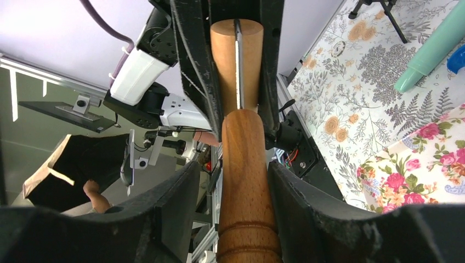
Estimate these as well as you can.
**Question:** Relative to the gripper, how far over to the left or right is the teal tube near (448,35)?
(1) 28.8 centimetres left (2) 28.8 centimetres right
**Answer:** 2

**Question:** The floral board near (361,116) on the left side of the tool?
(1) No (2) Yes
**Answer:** 1

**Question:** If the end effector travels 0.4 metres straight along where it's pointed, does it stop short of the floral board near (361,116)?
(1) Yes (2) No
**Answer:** 2

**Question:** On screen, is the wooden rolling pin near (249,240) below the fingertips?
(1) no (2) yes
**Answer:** 2

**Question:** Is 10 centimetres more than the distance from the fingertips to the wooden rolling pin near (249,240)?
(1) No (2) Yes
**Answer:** 2

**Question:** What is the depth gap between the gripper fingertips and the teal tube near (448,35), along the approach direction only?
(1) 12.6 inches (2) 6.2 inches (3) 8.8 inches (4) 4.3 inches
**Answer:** 3

